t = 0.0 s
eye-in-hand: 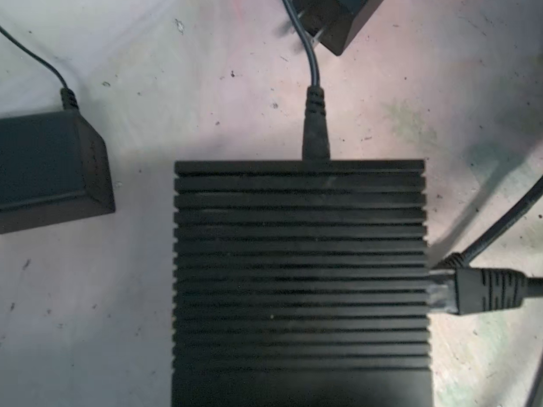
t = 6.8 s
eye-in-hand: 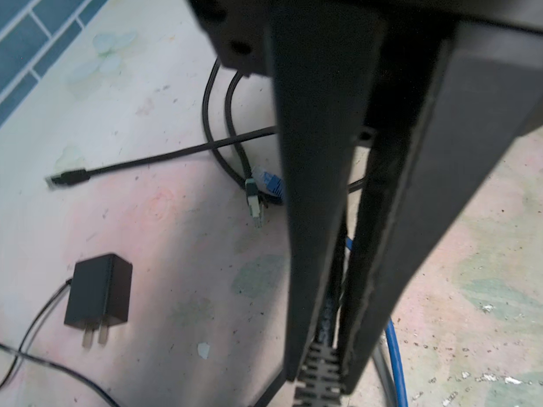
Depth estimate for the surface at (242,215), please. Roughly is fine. The surface at (242,215) sits 26 cm from the camera.
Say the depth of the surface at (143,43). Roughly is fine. The scene depth at the surface at (143,43) is 48 cm.
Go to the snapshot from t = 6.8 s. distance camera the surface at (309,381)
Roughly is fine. The camera is separated from the surface at (309,381) by 7 cm.
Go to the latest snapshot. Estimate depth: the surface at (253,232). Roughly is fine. The scene depth at the surface at (253,232) is 25 cm.
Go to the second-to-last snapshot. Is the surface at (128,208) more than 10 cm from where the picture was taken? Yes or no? yes
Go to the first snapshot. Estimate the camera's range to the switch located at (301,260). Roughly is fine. Seen from the camera, the switch located at (301,260) lies at a depth of 7 cm.
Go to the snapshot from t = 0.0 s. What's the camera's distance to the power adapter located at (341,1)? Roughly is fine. The distance between the lens and the power adapter located at (341,1) is 15 cm.
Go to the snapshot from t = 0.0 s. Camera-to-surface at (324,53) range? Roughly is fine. The photo places the surface at (324,53) at a depth of 18 cm.
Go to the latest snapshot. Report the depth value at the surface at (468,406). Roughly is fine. The distance between the lens and the surface at (468,406) is 15 cm.
